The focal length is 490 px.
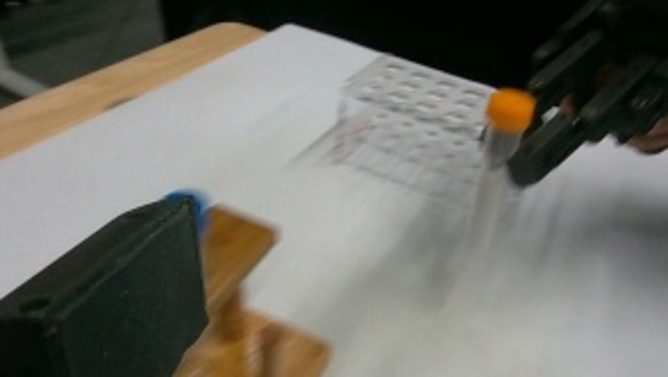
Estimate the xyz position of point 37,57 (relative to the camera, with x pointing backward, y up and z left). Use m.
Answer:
(-1.856, 0.455, 1.023)

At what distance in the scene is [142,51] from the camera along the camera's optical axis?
1962mm

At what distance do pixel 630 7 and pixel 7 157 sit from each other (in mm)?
431

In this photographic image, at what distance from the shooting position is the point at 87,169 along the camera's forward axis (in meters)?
0.394

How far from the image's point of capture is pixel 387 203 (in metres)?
0.386

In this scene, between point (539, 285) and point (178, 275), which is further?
point (539, 285)

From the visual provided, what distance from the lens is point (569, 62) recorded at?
10.07 inches

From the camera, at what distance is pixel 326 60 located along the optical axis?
23.13 inches

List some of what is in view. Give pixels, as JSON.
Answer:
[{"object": "transparent plastic grid rack", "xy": [416, 119]}]

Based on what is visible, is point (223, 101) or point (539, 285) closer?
point (539, 285)

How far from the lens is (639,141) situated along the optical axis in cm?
27.8

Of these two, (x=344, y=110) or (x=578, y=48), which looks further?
(x=344, y=110)

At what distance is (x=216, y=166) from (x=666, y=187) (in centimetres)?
40.8

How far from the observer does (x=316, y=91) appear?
0.521 meters

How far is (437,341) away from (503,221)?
132mm

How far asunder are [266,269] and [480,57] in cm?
82.9

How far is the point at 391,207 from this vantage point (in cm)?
38.2

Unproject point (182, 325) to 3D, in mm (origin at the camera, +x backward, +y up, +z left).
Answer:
(-82, -22, 24)
